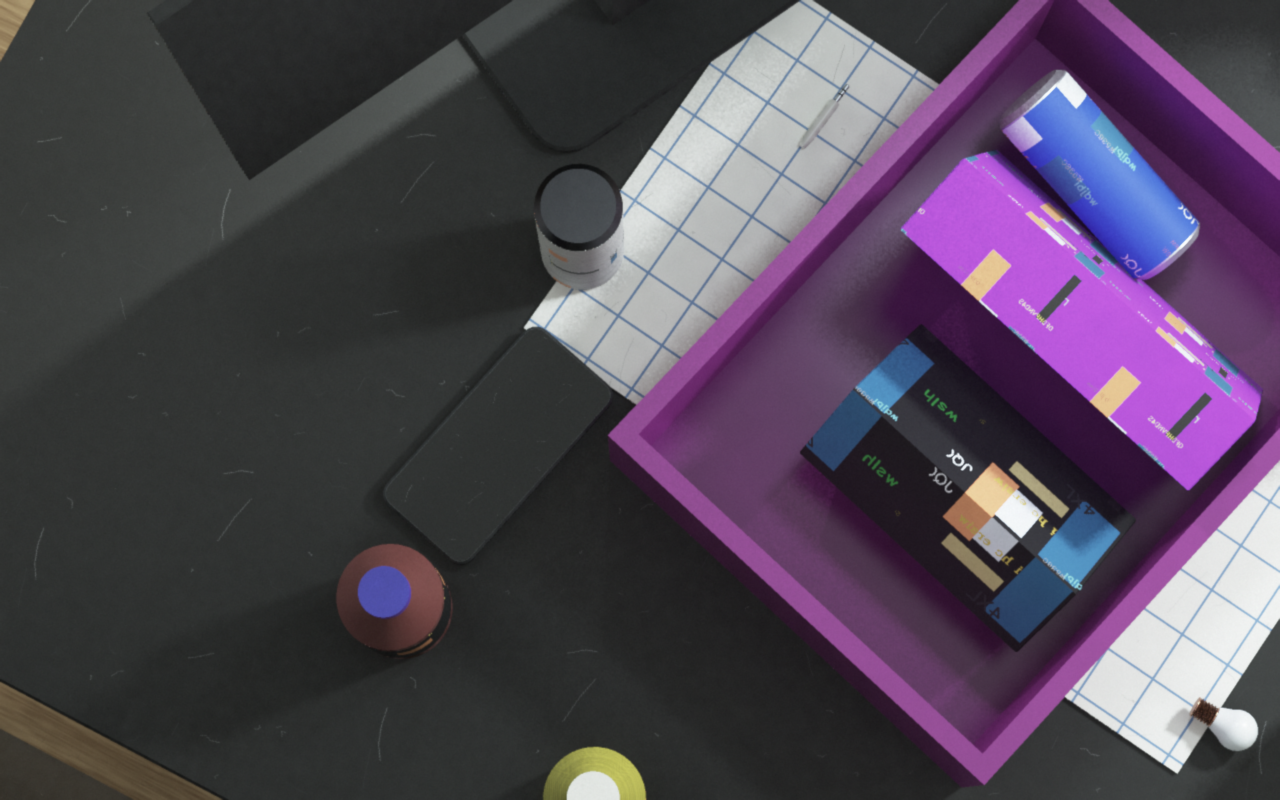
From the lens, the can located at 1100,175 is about 1.76 m away.
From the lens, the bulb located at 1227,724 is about 1.78 m away.
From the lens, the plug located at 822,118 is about 1.85 m away.
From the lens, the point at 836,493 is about 1.82 m away.
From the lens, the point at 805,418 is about 1.83 m away.
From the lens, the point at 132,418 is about 1.83 m away.
